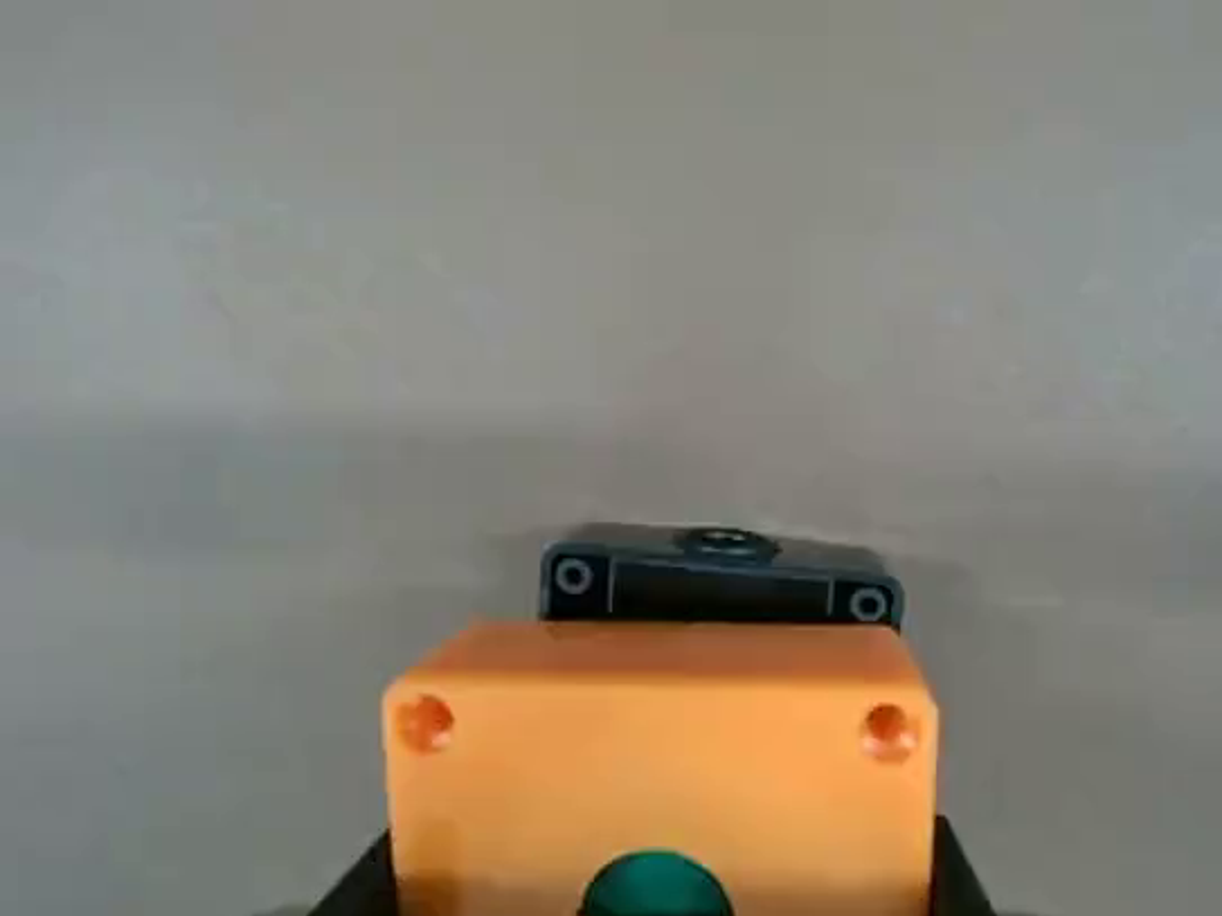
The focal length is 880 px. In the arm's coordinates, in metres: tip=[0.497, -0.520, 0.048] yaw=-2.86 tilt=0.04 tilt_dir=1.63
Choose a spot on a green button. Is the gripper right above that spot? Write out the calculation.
Green button: at (653, 914)
Spot straight below the gripper: (677, 835)
Offset right in the image ~ -0.001 m
Offset up in the image ~ 0.005 m (measured in the arm's xy plane; from this camera angle, the point appears below the landing spot)
Image right, in the arm's axes = (cos(yaw), sin(yaw)) = (cos(-2.86), sin(-2.86)) = (-0.961, -0.278)
Image up, in the arm's axes = (-sin(yaw), cos(yaw)) = (0.278, -0.961)
Move = offset right * image right + offset up * image up = -0.001 * (-0.961, -0.278) + 0.005 * (0.278, -0.961) = (0.002, -0.005) m
New position = tip + move = (0.497, -0.520) + (0.002, -0.005) = (0.499, -0.525) m
Length of the move = sqrt(0.002**2 + (-0.005)**2) = 0.005 m
Lined up (within 0.02 m)? 0.005 < 0.02, so yes
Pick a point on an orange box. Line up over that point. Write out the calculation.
Orange box: at (658, 788)
Spot straight below the gripper: (677, 835)
Offset right in the image ~ 0.001 m
Offset up in the image ~ 0.024 m
Image right, in the arm's axes = (cos(yaw), sin(yaw)) = (cos(-2.86), sin(-2.86)) = (-0.961, -0.278)
Image up, in the arm's axes = (-sin(yaw), cos(yaw)) = (0.278, -0.961)
Move = offset right * image right + offset up * image up = 0.001 * (-0.961, -0.278) + 0.024 * (0.278, -0.961) = (0.006, -0.023) m
New position = tip + move = (0.497, -0.520) + (0.006, -0.023) = (0.503, -0.543) m
Length of the move = sqrt(0.006**2 + (-0.023)**2) = 0.024 m
Lined up to begin with (within 0.02 m)? 0.024 >= 0.02, so no
